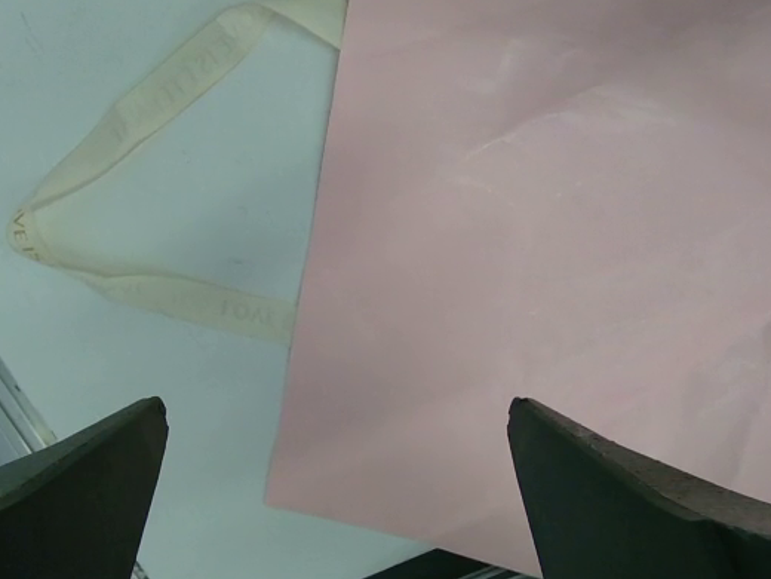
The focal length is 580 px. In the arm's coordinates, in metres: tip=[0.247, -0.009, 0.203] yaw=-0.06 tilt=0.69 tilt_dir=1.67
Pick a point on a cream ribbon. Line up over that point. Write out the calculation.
Cream ribbon: pixel (224, 42)
Spot straight below the gripper: (380, 306)
Gap right in the image ≈ -0.086 m
Gap up in the image ≈ 0.140 m
Image right, in the arm's axes = (cos(yaw), sin(yaw)) = (cos(-0.06), sin(-0.06)) = (0.998, -0.060)
Image up, in the arm's axes = (-sin(yaw), cos(yaw)) = (0.060, 0.998)
Move = gap right × image right + gap up × image up = -0.086 × (0.998, -0.060) + 0.140 × (0.060, 0.998) = (-0.077, 0.145) m
Goal = tip + move = (0.247, -0.009) + (-0.077, 0.145) = (0.170, 0.136) m
Length of the move = √((-0.077)² + 0.145²) = 0.164 m
Lined up before moving (within 0.02 m)? 0.164 ≥ 0.02, so no
